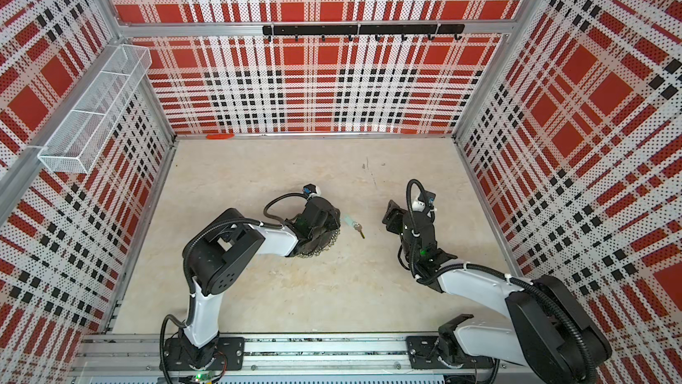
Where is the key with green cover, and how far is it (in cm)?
(356, 226), 97.9 cm
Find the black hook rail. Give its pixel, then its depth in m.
(430, 30), 0.898 m
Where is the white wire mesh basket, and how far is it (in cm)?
(71, 146), 70.0 cm
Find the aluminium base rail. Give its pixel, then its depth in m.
(280, 369), 0.733 m
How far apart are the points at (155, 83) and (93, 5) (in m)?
0.295
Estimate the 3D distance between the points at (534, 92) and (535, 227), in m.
0.387
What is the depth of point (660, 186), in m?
0.567
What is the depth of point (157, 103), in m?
1.138
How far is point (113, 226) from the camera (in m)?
0.918
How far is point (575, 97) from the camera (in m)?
0.742
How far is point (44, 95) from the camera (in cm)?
67.7
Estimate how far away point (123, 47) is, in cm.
91.0
